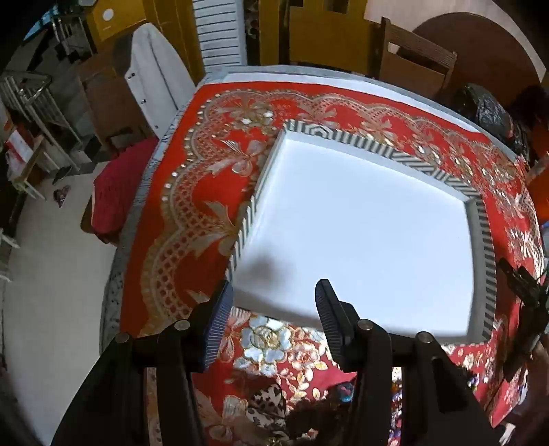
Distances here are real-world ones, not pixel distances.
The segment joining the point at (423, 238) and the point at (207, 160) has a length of 299 millimetres.
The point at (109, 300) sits 187 millimetres from the camera.
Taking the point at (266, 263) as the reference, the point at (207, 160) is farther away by 55 millimetres.
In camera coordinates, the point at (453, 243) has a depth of 214 millimetres.
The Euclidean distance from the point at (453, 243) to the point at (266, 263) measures 256 millimetres.
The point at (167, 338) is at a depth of 65 millimetres.
